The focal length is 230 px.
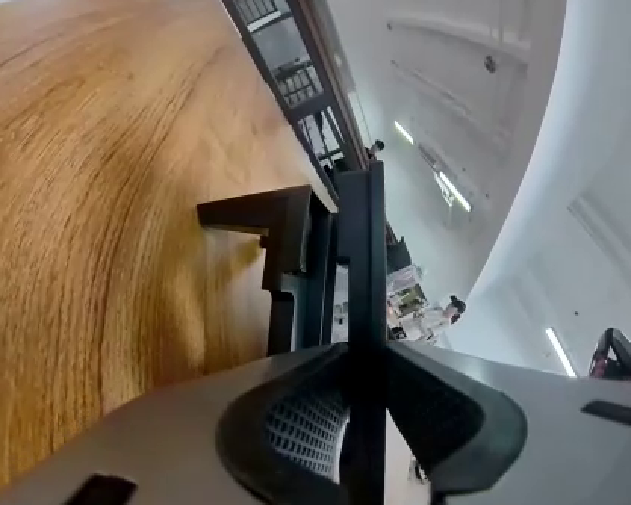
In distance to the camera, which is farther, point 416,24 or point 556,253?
point 416,24

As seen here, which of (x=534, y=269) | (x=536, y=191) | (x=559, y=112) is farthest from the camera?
(x=534, y=269)

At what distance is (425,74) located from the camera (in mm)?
3490

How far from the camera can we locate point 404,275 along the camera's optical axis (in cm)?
64.5

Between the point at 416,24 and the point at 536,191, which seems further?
the point at 416,24

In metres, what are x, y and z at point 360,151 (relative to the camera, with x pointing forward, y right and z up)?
(0.962, 0.194, 0.459)

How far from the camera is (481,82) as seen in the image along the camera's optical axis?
2225 mm

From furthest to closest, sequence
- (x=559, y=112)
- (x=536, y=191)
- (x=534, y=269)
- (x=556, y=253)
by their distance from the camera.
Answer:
(x=534, y=269) > (x=556, y=253) > (x=536, y=191) > (x=559, y=112)

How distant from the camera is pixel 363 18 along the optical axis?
11.759ft

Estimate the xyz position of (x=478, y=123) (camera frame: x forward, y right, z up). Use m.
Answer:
(2.684, 2.532, 2.076)

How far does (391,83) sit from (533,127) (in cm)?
559.2

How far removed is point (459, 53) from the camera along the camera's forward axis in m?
2.33

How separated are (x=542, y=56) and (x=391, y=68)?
5544 millimetres

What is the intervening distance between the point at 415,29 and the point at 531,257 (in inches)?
190.04

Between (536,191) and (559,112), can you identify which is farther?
(536,191)

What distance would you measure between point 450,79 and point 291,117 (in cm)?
405.3

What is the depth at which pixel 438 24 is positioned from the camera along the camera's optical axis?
93.64 inches

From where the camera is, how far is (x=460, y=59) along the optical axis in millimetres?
2374

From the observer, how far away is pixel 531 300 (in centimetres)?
277.2

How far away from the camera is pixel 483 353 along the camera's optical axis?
3.25 metres

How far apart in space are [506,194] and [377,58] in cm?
530.1

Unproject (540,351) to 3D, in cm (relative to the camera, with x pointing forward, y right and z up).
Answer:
(272.4, 387.9, -194.6)

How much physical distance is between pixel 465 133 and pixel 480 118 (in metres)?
0.51
